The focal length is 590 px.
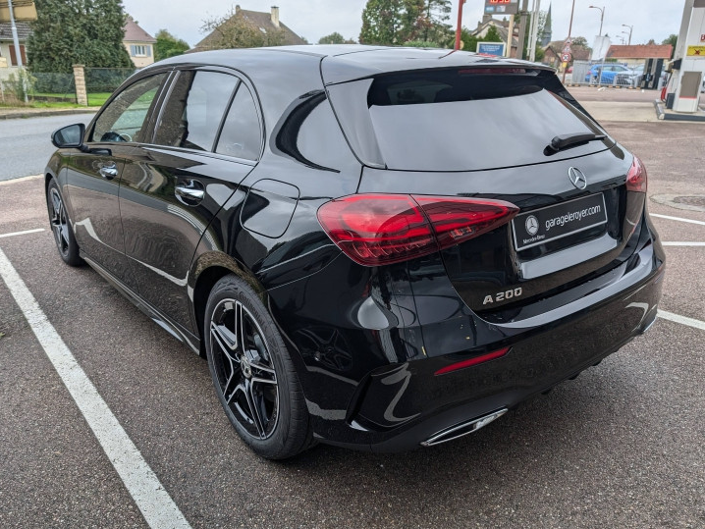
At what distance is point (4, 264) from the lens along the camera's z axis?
512cm

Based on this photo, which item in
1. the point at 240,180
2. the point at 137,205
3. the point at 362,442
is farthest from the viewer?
the point at 137,205

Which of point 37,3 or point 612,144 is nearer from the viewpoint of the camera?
point 612,144

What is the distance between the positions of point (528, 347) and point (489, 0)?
26059 mm

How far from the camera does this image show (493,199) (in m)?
2.02

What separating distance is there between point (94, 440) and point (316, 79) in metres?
1.91

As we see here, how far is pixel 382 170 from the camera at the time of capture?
6.70 ft

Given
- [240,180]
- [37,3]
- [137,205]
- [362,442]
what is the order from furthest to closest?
[37,3]
[137,205]
[240,180]
[362,442]

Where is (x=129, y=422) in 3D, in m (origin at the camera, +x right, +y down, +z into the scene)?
(-1.08, 0.76, 2.85)

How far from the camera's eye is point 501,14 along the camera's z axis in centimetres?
2582

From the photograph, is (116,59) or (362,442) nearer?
(362,442)

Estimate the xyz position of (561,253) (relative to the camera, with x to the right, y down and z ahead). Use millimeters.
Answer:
(786, -41, 2238)

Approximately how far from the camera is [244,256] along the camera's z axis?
92.0 inches

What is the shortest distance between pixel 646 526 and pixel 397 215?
1.48 m

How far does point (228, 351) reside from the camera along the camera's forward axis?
266cm

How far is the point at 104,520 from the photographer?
2.25 meters

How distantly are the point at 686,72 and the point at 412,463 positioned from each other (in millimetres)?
21097

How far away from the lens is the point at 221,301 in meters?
2.58

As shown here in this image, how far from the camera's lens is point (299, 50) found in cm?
277

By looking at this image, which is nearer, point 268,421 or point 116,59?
point 268,421

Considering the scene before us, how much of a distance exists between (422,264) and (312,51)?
131 cm

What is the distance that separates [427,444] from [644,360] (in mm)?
1916

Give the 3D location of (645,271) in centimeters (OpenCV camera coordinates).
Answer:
(126, 3, 257)
